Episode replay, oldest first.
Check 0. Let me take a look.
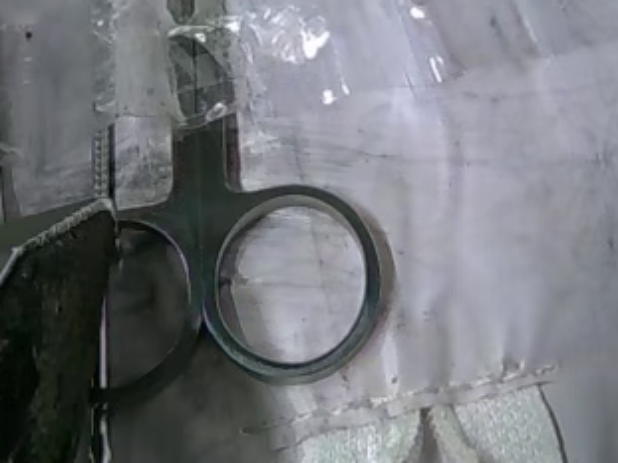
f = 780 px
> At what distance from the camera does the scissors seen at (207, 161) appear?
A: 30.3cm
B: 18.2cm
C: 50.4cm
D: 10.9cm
D: 10.9cm
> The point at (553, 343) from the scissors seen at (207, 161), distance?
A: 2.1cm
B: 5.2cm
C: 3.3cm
B: 5.2cm
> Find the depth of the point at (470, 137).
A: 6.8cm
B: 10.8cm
B: 10.8cm
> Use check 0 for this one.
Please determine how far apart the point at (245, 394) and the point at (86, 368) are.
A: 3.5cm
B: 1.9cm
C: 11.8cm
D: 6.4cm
B: 1.9cm
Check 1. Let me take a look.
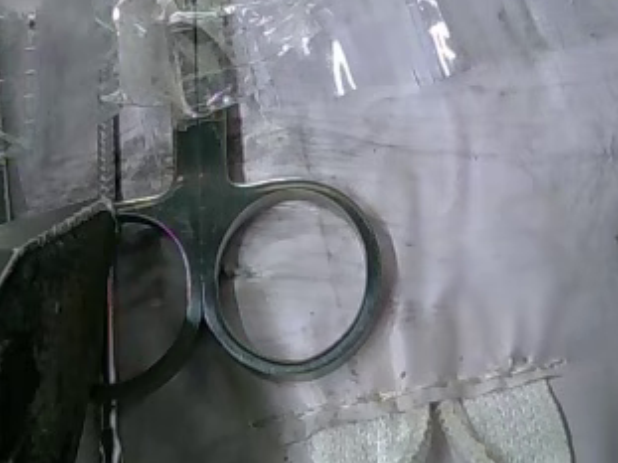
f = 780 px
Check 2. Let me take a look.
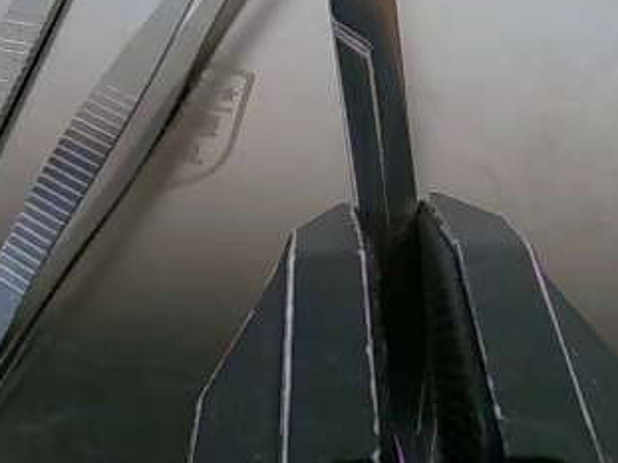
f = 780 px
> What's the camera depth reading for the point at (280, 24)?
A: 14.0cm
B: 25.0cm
A: 14.0cm
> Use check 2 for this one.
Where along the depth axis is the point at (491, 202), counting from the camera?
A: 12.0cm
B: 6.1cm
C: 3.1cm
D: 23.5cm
A: 12.0cm
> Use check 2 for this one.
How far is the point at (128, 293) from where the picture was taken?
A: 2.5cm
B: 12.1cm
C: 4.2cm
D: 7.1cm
B: 12.1cm
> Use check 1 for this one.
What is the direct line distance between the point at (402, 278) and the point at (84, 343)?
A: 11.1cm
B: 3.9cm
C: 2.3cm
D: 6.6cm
B: 3.9cm
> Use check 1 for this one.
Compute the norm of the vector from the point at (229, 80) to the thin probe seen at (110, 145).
2.0cm
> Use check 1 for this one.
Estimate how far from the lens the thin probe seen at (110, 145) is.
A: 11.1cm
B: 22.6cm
A: 11.1cm
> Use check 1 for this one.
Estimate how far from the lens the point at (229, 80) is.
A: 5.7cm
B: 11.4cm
B: 11.4cm
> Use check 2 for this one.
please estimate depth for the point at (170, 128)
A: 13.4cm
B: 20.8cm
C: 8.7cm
A: 13.4cm
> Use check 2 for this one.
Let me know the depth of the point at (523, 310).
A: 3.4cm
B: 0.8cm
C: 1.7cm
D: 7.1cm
D: 7.1cm
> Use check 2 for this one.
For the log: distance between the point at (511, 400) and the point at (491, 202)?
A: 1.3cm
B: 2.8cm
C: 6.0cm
C: 6.0cm
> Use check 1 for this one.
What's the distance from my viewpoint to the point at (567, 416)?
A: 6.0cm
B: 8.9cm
B: 8.9cm
